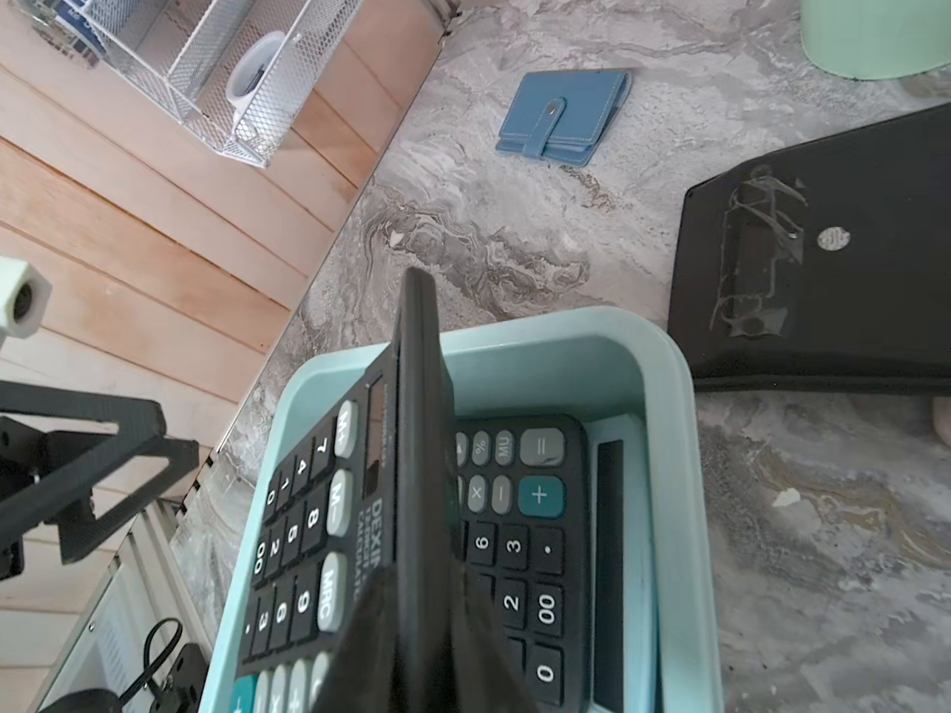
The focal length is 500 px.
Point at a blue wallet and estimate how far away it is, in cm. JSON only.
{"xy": [566, 104], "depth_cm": 43.6}
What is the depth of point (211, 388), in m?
0.620
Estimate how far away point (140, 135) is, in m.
0.512
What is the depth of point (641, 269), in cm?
35.0
